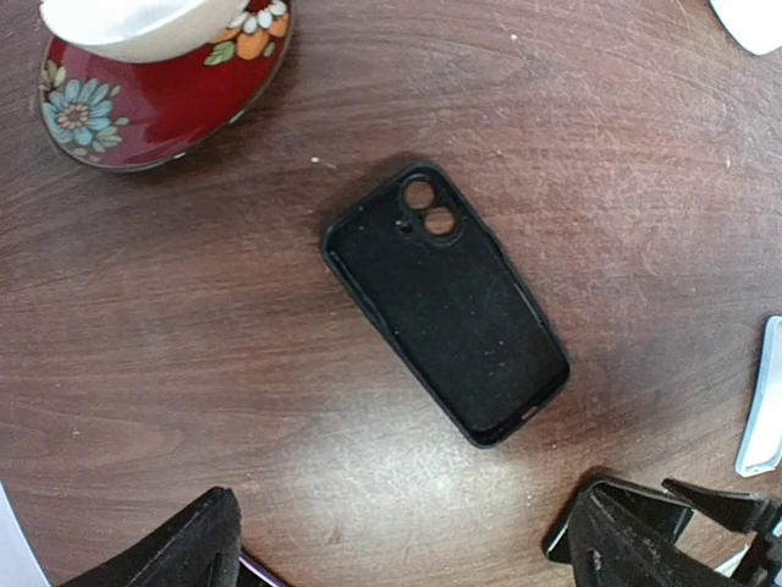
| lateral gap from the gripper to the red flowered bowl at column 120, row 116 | Left by 6.1 inches. |
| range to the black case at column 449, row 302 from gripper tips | 5.4 inches. |
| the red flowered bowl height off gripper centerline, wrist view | Up by 4.3 inches. |
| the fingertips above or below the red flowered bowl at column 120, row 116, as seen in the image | Below. |
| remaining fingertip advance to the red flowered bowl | 5.3 inches. |
